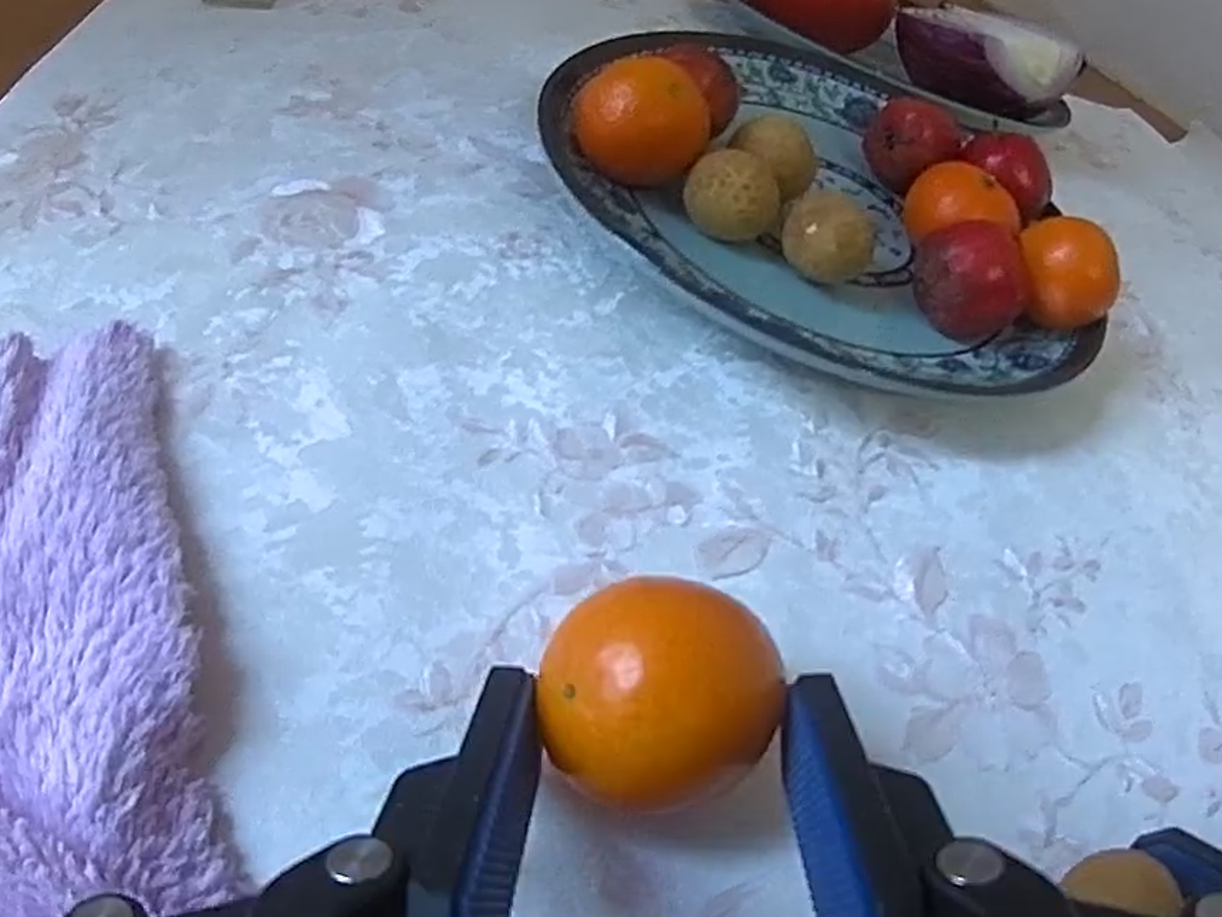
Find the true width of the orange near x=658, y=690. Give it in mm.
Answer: Close to 32 millimeters.
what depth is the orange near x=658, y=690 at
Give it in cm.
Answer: About 10.4 centimeters from the camera.
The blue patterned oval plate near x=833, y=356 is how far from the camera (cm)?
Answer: Roughly 17.8 centimeters.
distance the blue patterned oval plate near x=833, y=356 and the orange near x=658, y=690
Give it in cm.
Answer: Approximately 9.6 centimeters.
